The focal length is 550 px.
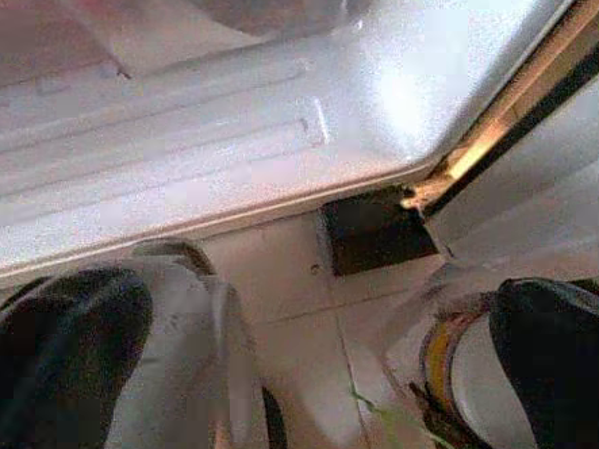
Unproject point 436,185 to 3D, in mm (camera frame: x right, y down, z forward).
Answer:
(100, -28, 402)

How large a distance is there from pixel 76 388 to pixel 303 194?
1.074 feet

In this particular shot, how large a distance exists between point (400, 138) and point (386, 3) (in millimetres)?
90

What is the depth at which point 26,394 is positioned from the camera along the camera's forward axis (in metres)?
0.060

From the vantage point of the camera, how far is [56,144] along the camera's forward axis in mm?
408

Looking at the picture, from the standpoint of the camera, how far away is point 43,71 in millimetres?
399

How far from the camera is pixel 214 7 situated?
37.5 cm

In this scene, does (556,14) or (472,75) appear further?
(472,75)

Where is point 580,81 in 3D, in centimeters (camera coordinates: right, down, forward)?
(10.7, -5.4, 20.9)

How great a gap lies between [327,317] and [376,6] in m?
0.266

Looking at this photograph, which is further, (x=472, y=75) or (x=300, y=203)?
(x=300, y=203)

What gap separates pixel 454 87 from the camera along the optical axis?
1.062ft

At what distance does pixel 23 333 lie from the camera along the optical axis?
0.218 feet

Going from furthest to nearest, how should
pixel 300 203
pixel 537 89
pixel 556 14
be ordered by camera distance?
pixel 300 203
pixel 537 89
pixel 556 14

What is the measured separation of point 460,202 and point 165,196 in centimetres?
20.7

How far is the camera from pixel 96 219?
1.313 ft

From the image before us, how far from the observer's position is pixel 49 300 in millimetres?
73

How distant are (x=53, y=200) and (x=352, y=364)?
11.36 inches

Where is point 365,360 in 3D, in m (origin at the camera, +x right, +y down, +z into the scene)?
(0.060, 0.124, 0.495)

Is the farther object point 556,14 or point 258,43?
point 258,43

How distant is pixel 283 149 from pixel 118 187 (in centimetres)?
12.5

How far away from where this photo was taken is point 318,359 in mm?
500

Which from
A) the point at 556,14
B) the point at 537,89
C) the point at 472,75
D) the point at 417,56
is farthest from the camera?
the point at 417,56
